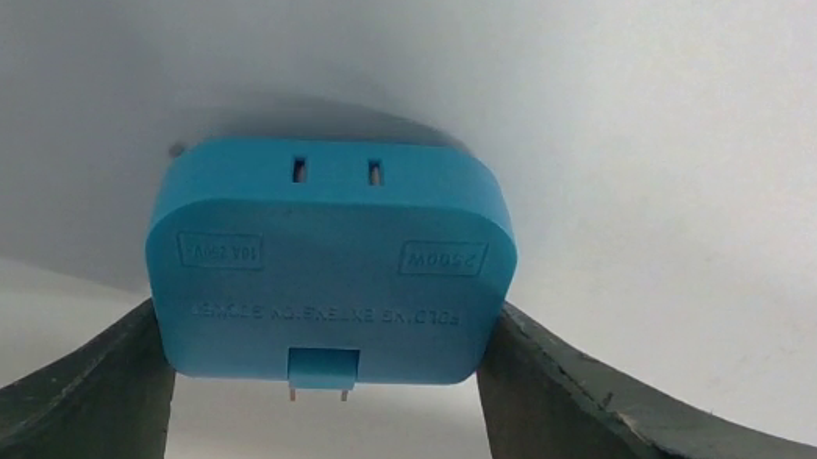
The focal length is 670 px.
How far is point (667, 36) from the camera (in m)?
0.11
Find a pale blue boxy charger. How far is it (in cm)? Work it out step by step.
Pixel: (331, 255)
Opposite edges: (147, 262), (512, 275)
Apparent span = √((512 - 147)² + (275 - 262)²) = 365 px
True span ≈ 6.4 cm
Depth = focal length × true span / apparent span = 670 × 6.4 / 365 = 11.7 cm
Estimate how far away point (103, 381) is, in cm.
9.7
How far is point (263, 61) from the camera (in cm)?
11.5
